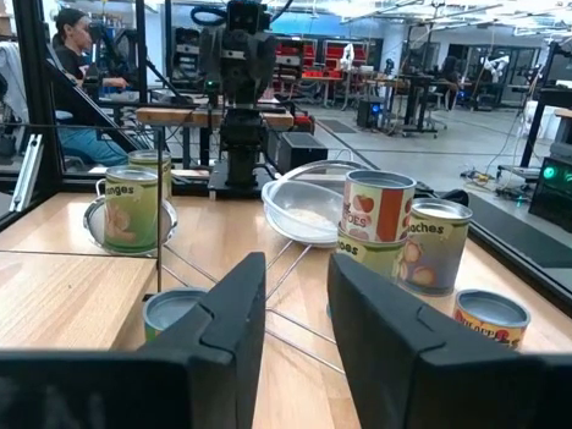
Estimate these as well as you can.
A card covers exactly one half of the image, right or left. Which half must it be if the yellow-green labelled can seen at [131, 182] is hidden?
left
Held up as a printed transparency and seen from its printed side, which side of the yellow-green labelled can seen at [131, 182] would the steel-topped can seen at [378, 190] be on, left or right?
right
